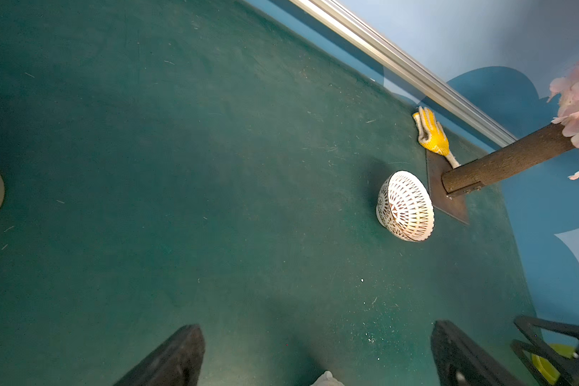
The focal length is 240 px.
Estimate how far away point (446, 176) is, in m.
0.55
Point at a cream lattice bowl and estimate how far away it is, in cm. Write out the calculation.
Location: (404, 202)
Opposite edges: (381, 186), (432, 228)
Size in the image = √((432 − 381)² + (228 − 186)²) = 66 px
Physical size ≈ 11.3 cm
Depth = focal length × physical size ÷ size in the image = 240 × 11.3 ÷ 66 = 41.1 cm
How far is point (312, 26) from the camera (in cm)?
44.3
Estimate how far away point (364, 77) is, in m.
0.52
